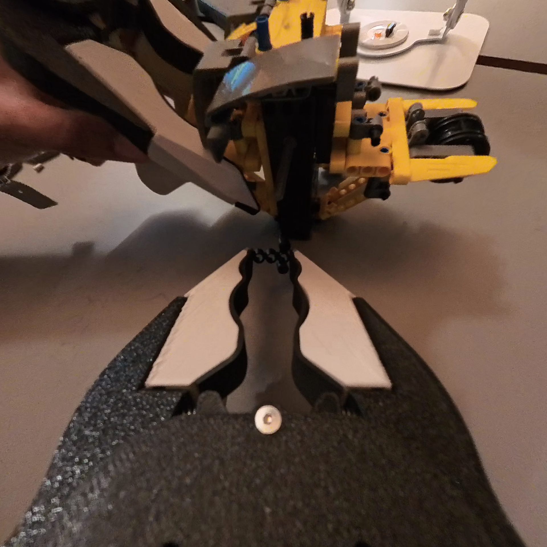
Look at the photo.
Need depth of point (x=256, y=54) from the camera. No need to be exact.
9 centimetres
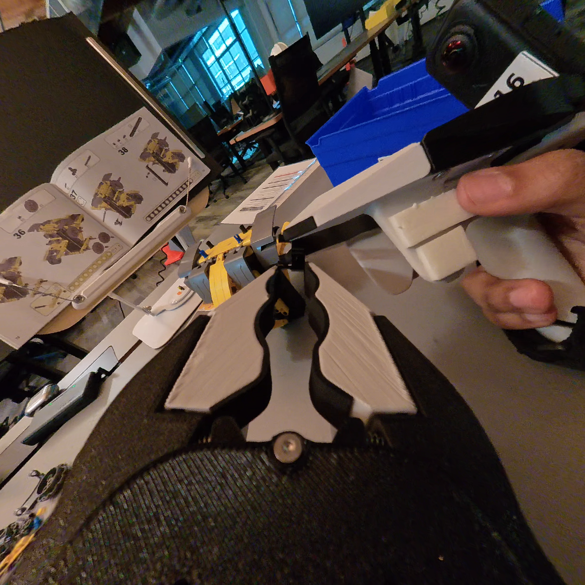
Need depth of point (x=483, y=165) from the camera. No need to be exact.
11 centimetres
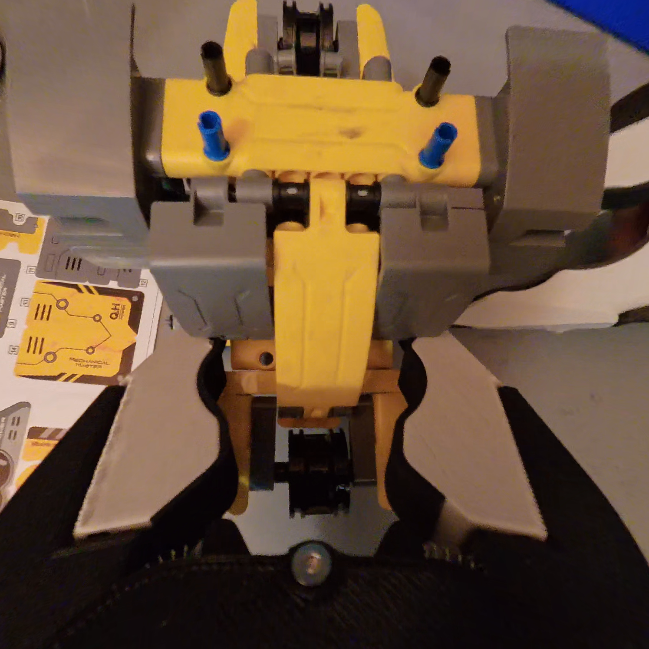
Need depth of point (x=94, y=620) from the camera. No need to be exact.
4 centimetres
